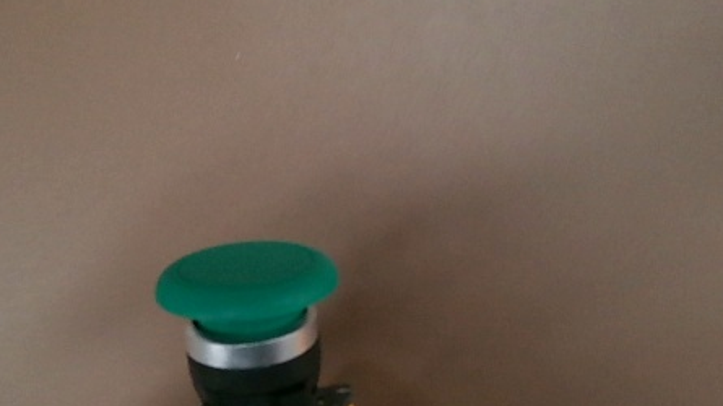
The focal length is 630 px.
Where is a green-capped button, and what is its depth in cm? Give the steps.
Location: (249, 291)
Endpoints: (156, 297), (335, 286)
Size in pixels = √((335 - 156)² + (297 - 286)²) = 179 px
True size ≈ 3.8 cm
Depth = focal length · true size / size in pixels = 630 · 3.8 / 179 = 13.4 cm
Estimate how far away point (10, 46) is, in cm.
36.5
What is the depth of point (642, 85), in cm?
32.0
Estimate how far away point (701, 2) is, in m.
0.307
